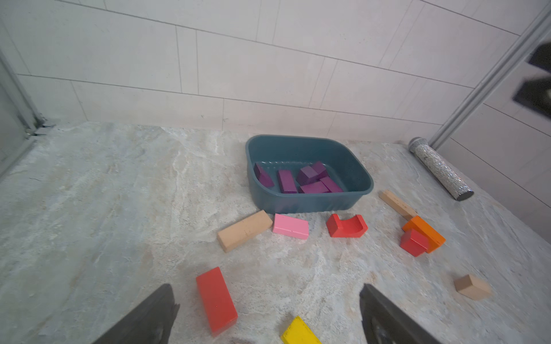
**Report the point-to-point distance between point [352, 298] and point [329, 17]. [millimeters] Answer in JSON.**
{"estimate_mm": 516}

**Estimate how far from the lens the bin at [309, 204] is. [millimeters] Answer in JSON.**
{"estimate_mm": 329}

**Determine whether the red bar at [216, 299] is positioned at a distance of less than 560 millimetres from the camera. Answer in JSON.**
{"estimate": true}

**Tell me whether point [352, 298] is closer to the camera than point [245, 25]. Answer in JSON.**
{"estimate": true}

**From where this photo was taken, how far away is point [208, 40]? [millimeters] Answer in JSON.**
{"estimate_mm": 400}

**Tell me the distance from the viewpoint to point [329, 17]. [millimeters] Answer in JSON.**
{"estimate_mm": 429}

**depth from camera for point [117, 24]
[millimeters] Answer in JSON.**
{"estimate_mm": 352}

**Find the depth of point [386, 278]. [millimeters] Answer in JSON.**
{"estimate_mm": 299}

